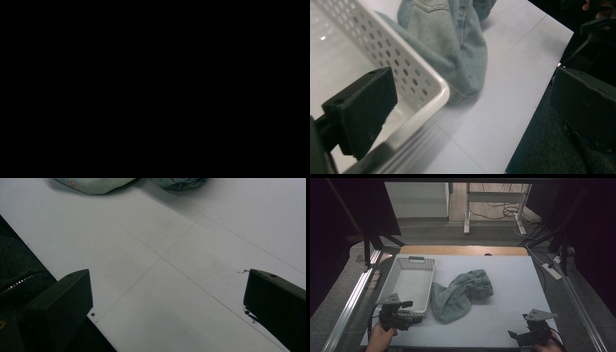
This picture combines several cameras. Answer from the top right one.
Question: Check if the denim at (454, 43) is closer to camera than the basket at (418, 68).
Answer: no

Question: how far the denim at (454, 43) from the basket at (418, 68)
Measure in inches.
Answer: ~2.7 in

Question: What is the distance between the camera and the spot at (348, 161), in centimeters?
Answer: ~15.2 cm

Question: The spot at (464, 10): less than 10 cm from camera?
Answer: no

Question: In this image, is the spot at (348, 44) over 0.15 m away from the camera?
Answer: yes

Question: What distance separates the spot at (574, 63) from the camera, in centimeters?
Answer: ~89.4 cm

